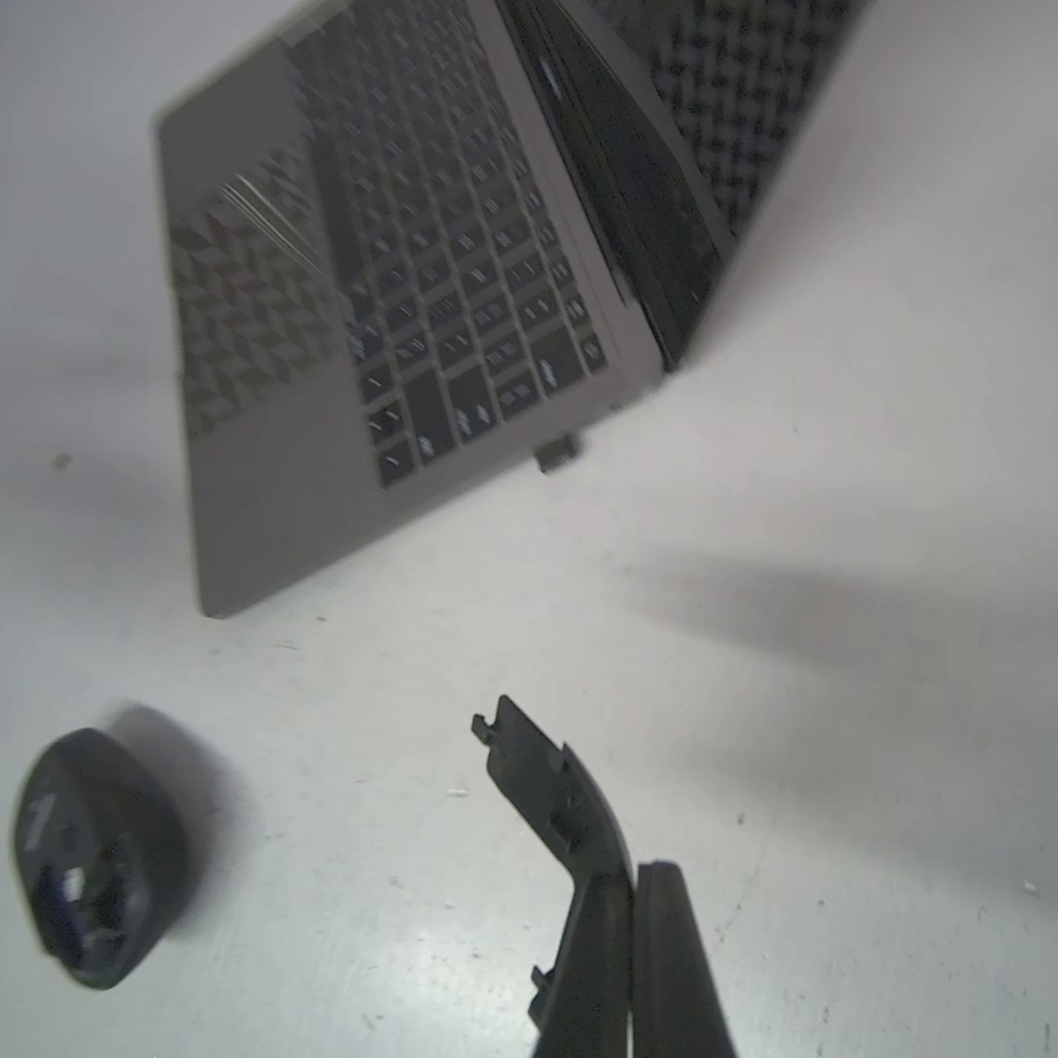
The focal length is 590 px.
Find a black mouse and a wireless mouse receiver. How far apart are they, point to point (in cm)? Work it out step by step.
Black mouse: at (90, 852), depth ≈ 20.4 cm
Wireless mouse receiver: at (557, 452), depth ≈ 20.6 cm
Gap in the image plane ≈ 20.7 cm
Depth gap = 20.6 - 20.4 = 0.2 cm
Distance = √(gap in the image plane² + depth gap²) = √(20.7² + 0.2²) = 20.7 cm
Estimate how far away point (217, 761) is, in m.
0.227
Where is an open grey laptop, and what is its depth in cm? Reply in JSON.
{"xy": [284, 367], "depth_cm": 25.0}
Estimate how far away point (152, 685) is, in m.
0.244
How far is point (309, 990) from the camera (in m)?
0.195
